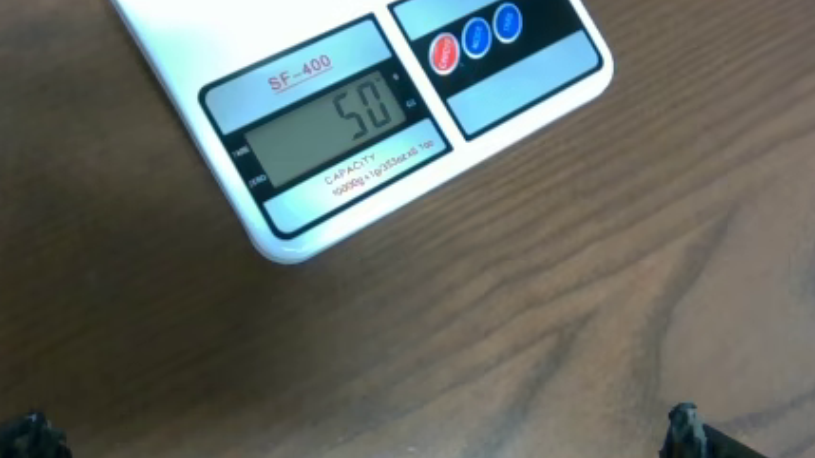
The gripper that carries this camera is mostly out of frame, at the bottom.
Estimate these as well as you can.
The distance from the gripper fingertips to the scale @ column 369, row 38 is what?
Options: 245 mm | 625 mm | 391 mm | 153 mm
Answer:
153 mm
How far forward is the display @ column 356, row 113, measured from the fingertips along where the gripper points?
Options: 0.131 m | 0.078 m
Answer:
0.131 m
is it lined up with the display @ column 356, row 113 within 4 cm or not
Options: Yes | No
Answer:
Yes
